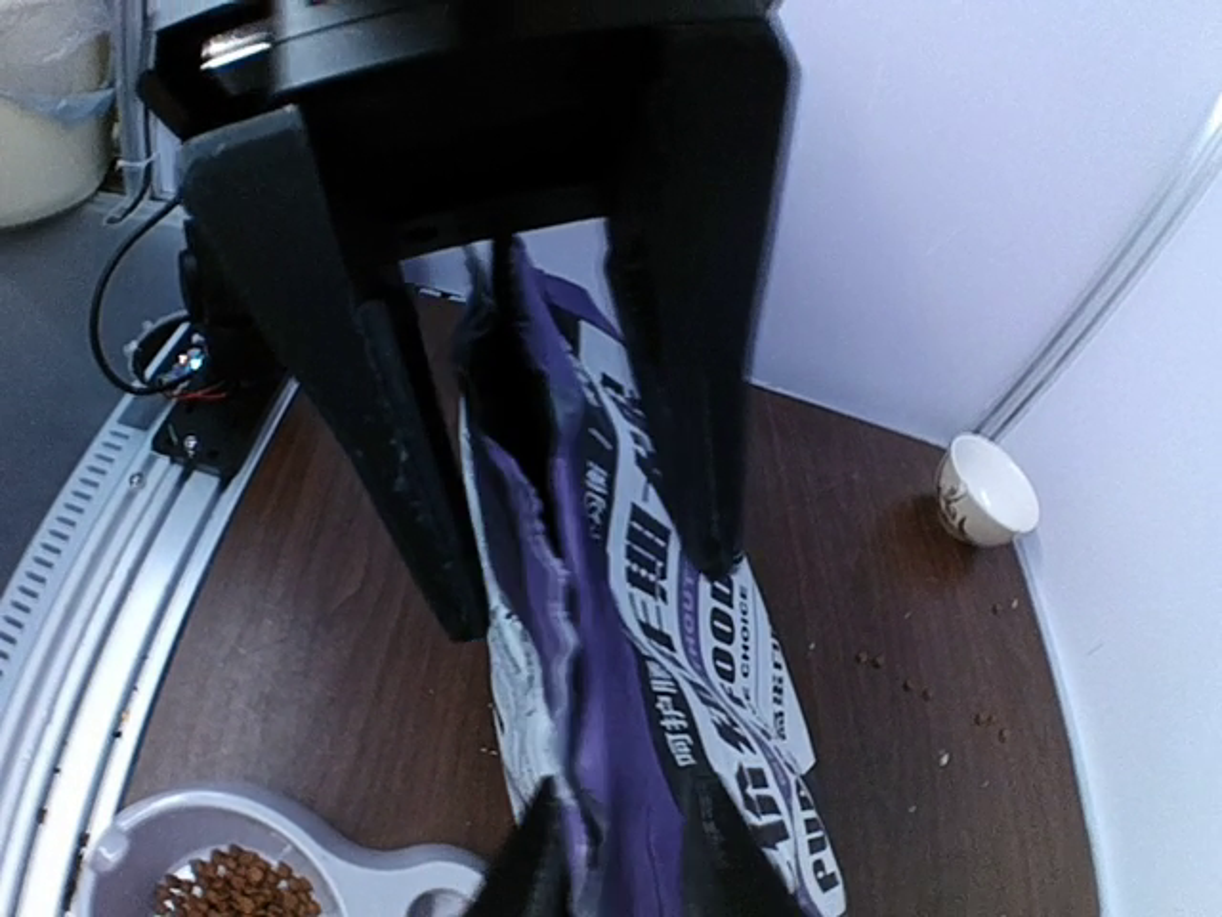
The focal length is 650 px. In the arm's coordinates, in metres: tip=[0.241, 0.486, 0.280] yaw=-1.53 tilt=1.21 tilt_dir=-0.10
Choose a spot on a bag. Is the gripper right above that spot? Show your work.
Bag: pixel (718, 845)
Going straight down, the gripper lands at: (460, 901)
Error right in the image ≈ 0.004 m
Error up in the image ≈ -0.011 m (measured in the arm's xy plane; from this camera angle, the point appears above the landing spot)
Image right, in the arm's axes = (cos(yaw), sin(yaw)) = (cos(-1.53), sin(-1.53)) = (0.041, -0.999)
Image up, in the arm's axes = (-sin(yaw), cos(yaw)) = (0.999, 0.041)
Move = error right × image right + error up × image up = 0.004 × (0.041, -0.999) + (-0.011) × (0.999, 0.041) = (-0.011, -0.004) m
Target = tip + move = (0.241, 0.486) + (-0.011, -0.004) = (0.230, 0.482) m
Distance to move = √((-0.011)² + (-0.004)²) = 0.012 m
Lined up (within 0.02 m)? 0.012 < 0.02, so yes
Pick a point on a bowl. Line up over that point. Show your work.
Bowl: pixel (149, 841)
Going straight down, the gripper lands at: (460, 901)
Error right in the image ≈ -0.155 m
Error up in the image ≈ -0.008 m (measured in the arm's xy plane; from this camera angle, the point appears above the landing spot)
Image right, in the arm's axes = (cos(yaw), sin(yaw)) = (cos(-1.53), sin(-1.53)) = (0.041, -0.999)
Image up, in the arm's axes = (-sin(yaw), cos(yaw)) = (0.999, 0.041)
Move = error right × image right + error up × image up = -0.155 × (0.041, -0.999) + (-0.008) × (0.999, 0.041) = (-0.014, 0.155) m
Target = tip + move = (0.241, 0.486) + (-0.014, 0.155) = (0.227, 0.641) m
Distance to move = √((-0.014)² + 0.155²) = 0.156 m
Lined up before the move (within 0.02 m)? 0.156 ≥ 0.02, so no
